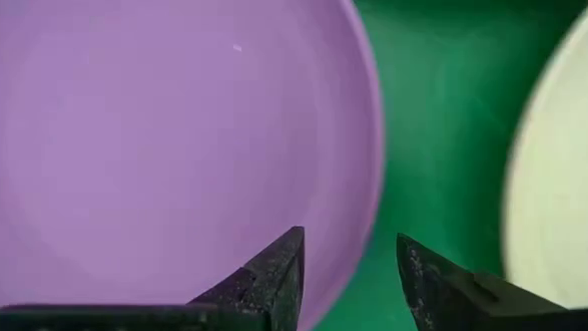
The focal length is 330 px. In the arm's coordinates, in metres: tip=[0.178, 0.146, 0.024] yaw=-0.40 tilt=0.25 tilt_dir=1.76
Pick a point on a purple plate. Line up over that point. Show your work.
Purple plate: pixel (187, 121)
Going straight down, the gripper lands at: (349, 217)
Offset right in the image ≈ -0.070 m
Offset up in the image ≈ 0.039 m
Image right, in the arm's axes = (cos(yaw), sin(yaw)) = (cos(-0.40), sin(-0.40)) = (0.921, -0.389)
Image up, in the arm's axes = (-sin(yaw), cos(yaw)) = (0.389, 0.921)
Move = offset right × image right + offset up × image up = -0.070 × (0.921, -0.389) + 0.039 × (0.389, 0.921) = (-0.049, 0.063) m
Goal = tip + move = (0.178, 0.146) + (-0.049, 0.063) = (0.129, 0.209) m
Length of the move = √((-0.049)² + 0.063²) = 0.080 m
Lined up already (within 0.02 m)? 0.080 ≥ 0.02, so no
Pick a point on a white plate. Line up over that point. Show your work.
White plate: pixel (570, 186)
Going straight down, the gripper lands at: (349, 217)
Offset right in the image ≈ 0.079 m
Offset up in the image ≈ 0.017 m
Image right, in the arm's axes = (cos(yaw), sin(yaw)) = (cos(-0.40), sin(-0.40)) = (0.921, -0.389)
Image up, in the arm's axes = (-sin(yaw), cos(yaw)) = (0.389, 0.921)
Move = offset right × image right + offset up × image up = 0.079 × (0.921, -0.389) + 0.017 × (0.389, 0.921) = (0.079, -0.015) m
Goal = tip + move = (0.178, 0.146) + (0.079, -0.015) = (0.257, 0.131) m
Length of the move = √(0.079² + (-0.015)²) = 0.080 m
Lined up already (within 0.02 m)? 0.080 ≥ 0.02, so no
